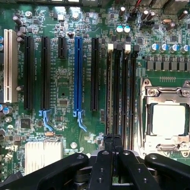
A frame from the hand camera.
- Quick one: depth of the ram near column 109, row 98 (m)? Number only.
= 0.20
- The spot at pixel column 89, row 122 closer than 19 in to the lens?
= Yes.
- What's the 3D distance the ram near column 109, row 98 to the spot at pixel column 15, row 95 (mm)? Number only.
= 116
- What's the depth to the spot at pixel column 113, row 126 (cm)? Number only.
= 20
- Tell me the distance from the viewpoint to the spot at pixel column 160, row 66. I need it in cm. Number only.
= 20
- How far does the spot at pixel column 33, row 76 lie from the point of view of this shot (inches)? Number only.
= 8
